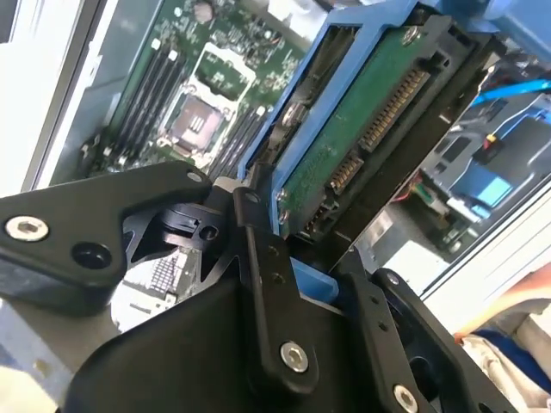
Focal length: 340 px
Q: Which is farther away in this picture, the point at (492, 29) or the point at (239, 79)?
A: the point at (239, 79)
Q: How far away from the viewer does the point at (435, 304) sit?
A: roughly 0.395 m
Q: Could you work out the distance between the point at (492, 29) and the point at (420, 46)?
A: roughly 0.016 m
Q: Given the point at (496, 32) and the point at (247, 18), return the one farther from the camera.
A: the point at (247, 18)
Q: The point at (420, 46) further away than the point at (463, 120)? Answer yes or no.
A: no
Q: Measure the point at (496, 32) to the point at (463, 120), straight line.
A: roughly 0.318 m
